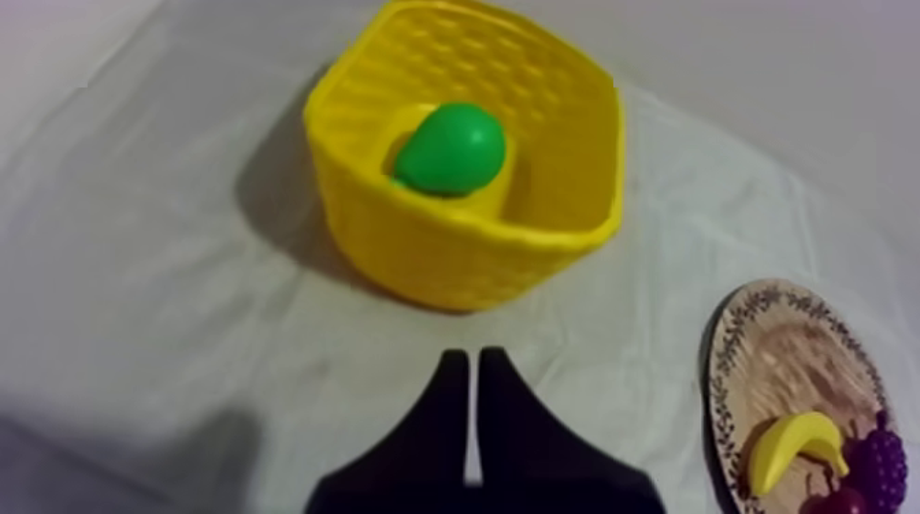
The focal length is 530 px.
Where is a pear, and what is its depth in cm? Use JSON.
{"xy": [452, 148], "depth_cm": 38.6}
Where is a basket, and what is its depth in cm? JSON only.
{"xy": [452, 253], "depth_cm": 28.3}
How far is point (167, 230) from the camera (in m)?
0.32
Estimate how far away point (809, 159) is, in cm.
63.3
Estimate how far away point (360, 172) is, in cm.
25.5
